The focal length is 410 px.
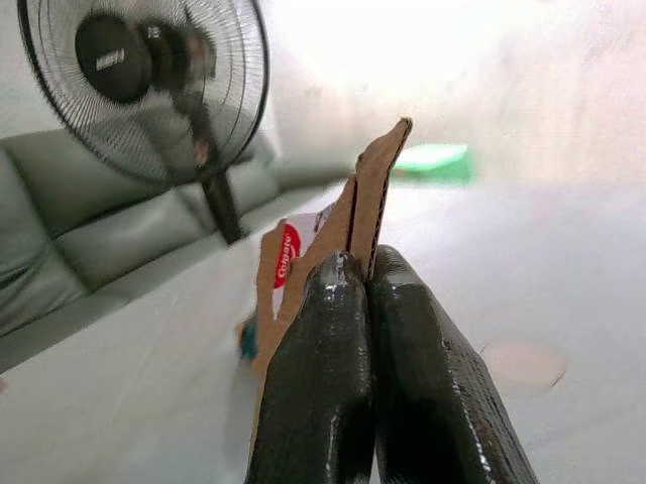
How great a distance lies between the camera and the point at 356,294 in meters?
0.07

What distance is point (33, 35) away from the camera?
0.56 meters

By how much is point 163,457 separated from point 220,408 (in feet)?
0.14

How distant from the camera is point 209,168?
746mm

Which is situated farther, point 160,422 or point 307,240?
point 160,422

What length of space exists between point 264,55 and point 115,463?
528 millimetres

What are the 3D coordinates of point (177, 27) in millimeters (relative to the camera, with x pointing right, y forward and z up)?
(-221, 617, 323)

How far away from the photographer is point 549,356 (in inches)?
10.10

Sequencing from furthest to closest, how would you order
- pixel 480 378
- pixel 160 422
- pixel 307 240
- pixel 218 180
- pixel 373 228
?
pixel 218 180
pixel 160 422
pixel 307 240
pixel 373 228
pixel 480 378

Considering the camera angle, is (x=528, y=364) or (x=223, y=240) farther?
(x=223, y=240)

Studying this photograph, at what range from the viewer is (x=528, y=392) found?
0.23 m

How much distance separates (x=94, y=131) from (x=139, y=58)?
0.591 feet

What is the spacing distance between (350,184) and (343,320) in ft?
0.18

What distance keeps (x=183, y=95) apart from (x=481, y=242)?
535mm

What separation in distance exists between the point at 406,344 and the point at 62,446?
27.7 cm

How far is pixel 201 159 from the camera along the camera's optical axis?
75.8 cm

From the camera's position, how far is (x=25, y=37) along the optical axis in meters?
0.56

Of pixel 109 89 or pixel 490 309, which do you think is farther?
pixel 109 89

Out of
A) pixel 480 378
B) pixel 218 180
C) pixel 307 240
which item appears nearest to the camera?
pixel 480 378

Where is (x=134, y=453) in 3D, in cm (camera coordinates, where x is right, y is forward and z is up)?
(-10.6, 23.1, -12.1)

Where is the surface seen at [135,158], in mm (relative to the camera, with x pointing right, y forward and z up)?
(-334, 726, 144)

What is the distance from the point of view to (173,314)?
0.40 metres

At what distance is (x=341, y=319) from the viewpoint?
65 millimetres
